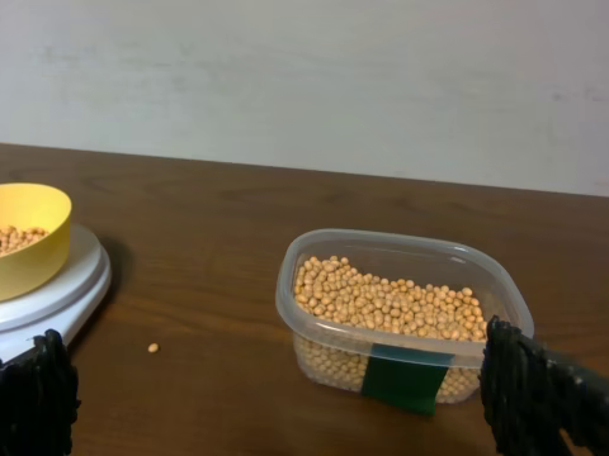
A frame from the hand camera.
[request] Which is closest to the camera between the surface at (373, 241) and the surface at (251, 156)? Use a full sentence.
[reply] Checking the surface at (373, 241) against the surface at (251, 156), the one with less depth is the surface at (373, 241).
[request] In the actual world, the surface at (235, 312) is how far from the surface at (118, 394)? Use a full sentence.
[reply] The straight-line distance between the surface at (235, 312) and the surface at (118, 394) is 112 mm.
[request] Estimate the distance between the camera and the surface at (538, 79). Use a full sentence.
[reply] Along the camera's viewing axis, the surface at (538, 79) is 543 mm out.
[request] What distance is the surface at (118, 394) from the camera at? Use a full sentence.
[reply] In this image, the depth of the surface at (118, 394) is roughly 270 mm.
[request] What's the camera's distance to the surface at (410, 422)? Use a full sentence.
[reply] Measured from the camera, the surface at (410, 422) is 275 mm away.
[request] The surface at (235, 312) vs the surface at (88, 195), which is nearer the lens? Use a full sentence.
[reply] In the comparison between the surface at (235, 312) and the surface at (88, 195), the closer to the camera is the surface at (235, 312).
